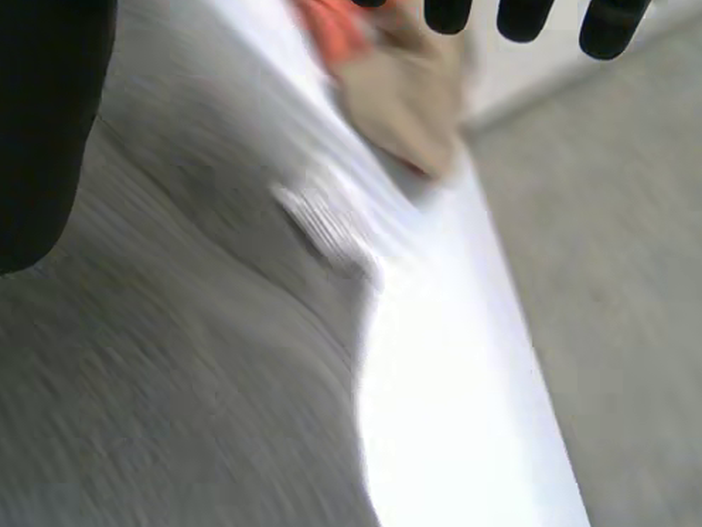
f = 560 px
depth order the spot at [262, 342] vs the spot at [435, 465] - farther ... The spot at [435, 465].
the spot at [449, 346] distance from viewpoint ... 18.1 in.
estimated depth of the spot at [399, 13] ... 18.4 in.
